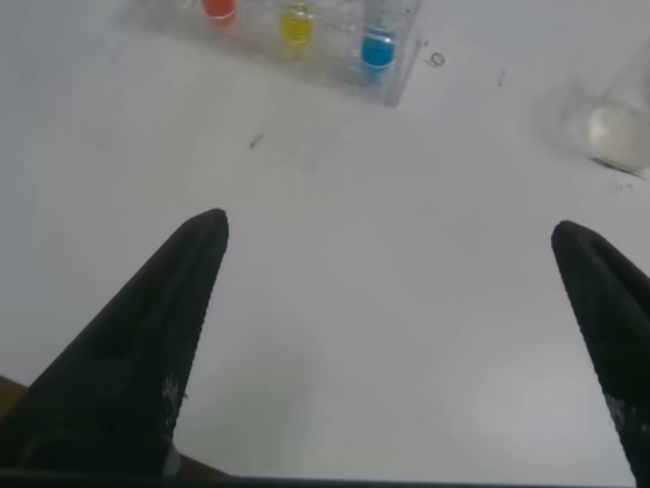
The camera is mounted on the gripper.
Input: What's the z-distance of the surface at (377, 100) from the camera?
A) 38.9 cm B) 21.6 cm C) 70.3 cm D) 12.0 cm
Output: A)
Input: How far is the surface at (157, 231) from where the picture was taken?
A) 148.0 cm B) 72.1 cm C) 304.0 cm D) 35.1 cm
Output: D)
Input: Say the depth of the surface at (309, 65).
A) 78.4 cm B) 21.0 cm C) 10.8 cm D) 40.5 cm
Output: D)
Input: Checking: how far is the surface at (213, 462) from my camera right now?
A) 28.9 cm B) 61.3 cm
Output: A)
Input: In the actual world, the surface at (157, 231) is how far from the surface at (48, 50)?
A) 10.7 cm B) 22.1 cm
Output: B)
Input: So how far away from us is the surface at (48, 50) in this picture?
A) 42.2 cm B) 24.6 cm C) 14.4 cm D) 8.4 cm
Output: A)
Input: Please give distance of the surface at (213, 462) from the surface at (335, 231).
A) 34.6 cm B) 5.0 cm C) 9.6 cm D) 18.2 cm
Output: D)
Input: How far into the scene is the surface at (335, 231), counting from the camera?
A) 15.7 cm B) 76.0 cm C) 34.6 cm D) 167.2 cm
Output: C)
